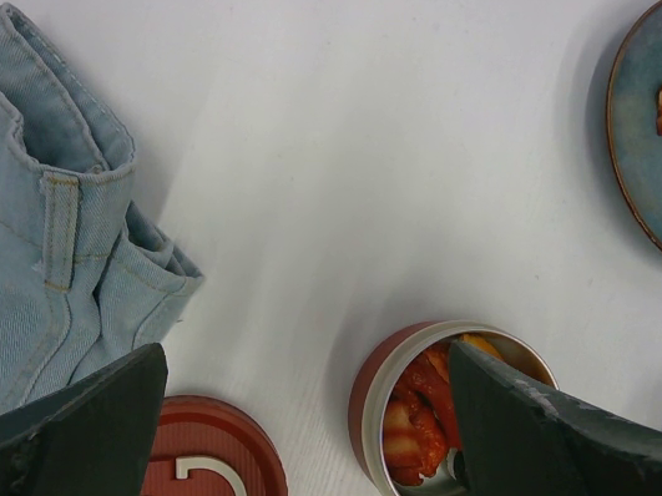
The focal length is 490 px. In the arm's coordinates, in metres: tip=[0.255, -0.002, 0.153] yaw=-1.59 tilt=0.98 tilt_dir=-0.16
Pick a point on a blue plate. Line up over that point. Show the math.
Blue plate: pixel (660, 167)
Spot straight below the gripper: (256, 343)
Error right in the image ≈ 0.287 m
Error up in the image ≈ 0.123 m
Image right, in the arm's axes = (cos(yaw), sin(yaw)) = (cos(-1.59), sin(-1.59)) = (-0.019, -1.000)
Image up, in the arm's axes = (-sin(yaw), cos(yaw)) = (1.000, -0.019)
Move = error right · image right + error up · image up = 0.287 · (-0.019, -1.000) + 0.123 · (1.000, -0.019) = (0.118, -0.289) m
Goal = tip + move = (0.255, -0.002) + (0.118, -0.289) = (0.373, -0.291) m
Length of the move = √(0.118² + (-0.289)²) = 0.312 m
Lined up to begin with (within 0.02 m)? 0.312 ≥ 0.02, so no
